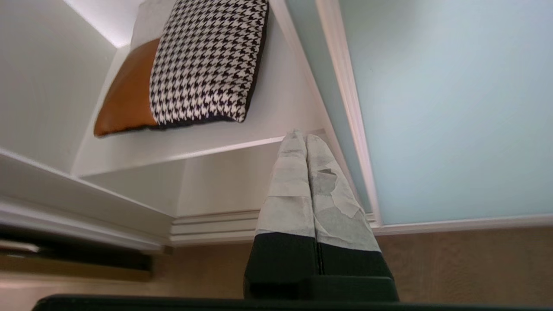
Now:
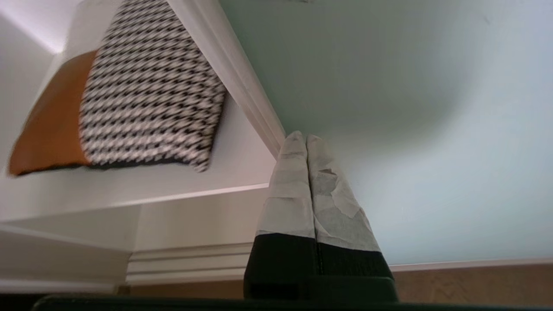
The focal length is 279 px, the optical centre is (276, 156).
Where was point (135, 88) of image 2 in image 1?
[190, 62]
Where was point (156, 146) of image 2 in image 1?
[207, 105]
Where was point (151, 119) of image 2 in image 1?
[203, 84]
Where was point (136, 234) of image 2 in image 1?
[178, 202]
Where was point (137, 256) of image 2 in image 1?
[179, 220]
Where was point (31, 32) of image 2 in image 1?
[102, 30]
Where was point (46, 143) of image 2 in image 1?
[123, 108]
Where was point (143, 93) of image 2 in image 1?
[197, 65]
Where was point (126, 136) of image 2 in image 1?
[184, 99]
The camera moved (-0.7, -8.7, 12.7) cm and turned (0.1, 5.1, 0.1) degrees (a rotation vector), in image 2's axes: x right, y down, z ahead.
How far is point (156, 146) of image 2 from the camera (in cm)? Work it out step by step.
In image 1: (207, 105)
Lens distortion: small
Corrected for the turn = (207, 105) rotated by (-0.1, -5.1, -0.1) degrees = (180, 104)
Parallax in y = 104 - 146 = -42 px
Pixels from centre = 104 - 156 = -52 px
Depth = (focal length · move down - pixels from centre · move ahead) / parallax = (279 · (-8.7) - (-52) · 12.7) / (-42) = (-2427.3 - (-660.4)) / (-42) = -1766.9 / (-42) = 42.1 cm
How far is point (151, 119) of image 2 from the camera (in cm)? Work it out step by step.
In image 1: (203, 84)
Lens distortion: small
Corrected for the turn = (203, 84) rotated by (-0.1, -5.1, -0.1) degrees = (176, 83)
Parallax in y = 83 - 119 = -36 px
Pixels from centre = 83 - 156 = -73 px
Depth = (focal length · move down - pixels from centre · move ahead) / parallax = (279 · (-8.7) - (-73) · 12.7) / (-36) = (-2427.3 - (-927.1)) / (-36) = -1500.2 / (-36) = 41.7 cm
